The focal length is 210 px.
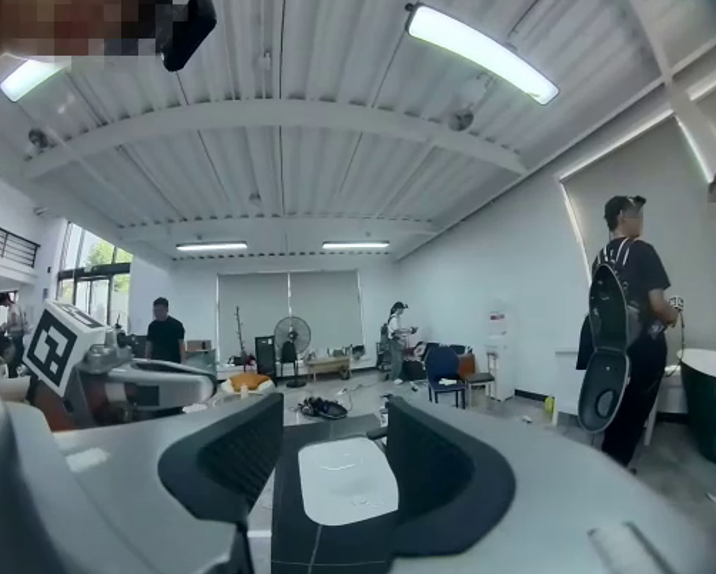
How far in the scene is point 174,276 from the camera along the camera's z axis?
154.78 inches

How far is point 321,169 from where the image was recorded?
2.14 m

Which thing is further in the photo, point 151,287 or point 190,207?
point 151,287

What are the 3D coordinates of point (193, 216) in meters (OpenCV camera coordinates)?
(-2.334, -1.040, 2.505)

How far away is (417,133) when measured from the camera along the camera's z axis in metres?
1.55

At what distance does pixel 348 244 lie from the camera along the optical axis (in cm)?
348.9

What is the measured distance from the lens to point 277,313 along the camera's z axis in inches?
179.82

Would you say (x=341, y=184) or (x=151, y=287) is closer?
(x=341, y=184)

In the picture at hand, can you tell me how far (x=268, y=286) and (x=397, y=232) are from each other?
301.7 centimetres

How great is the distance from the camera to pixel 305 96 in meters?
1.25

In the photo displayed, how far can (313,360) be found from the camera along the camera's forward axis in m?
4.37

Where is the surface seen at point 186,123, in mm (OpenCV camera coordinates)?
(-1174, -1176, 1028)

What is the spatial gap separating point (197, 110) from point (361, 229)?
2.73 metres

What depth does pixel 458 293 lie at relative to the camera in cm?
350.5

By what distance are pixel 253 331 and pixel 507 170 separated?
523.8 centimetres

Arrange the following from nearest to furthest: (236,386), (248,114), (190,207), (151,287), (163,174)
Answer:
(248,114), (163,174), (190,207), (236,386), (151,287)

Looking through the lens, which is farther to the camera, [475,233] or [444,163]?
[475,233]

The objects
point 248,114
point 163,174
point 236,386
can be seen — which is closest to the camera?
point 248,114

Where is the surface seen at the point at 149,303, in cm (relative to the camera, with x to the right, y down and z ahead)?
(-475.0, 34.8, 362.5)

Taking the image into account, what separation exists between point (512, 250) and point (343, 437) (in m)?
2.92

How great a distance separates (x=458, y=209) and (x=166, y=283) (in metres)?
6.08

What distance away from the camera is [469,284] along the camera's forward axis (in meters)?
3.26

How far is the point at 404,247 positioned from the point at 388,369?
2690 mm
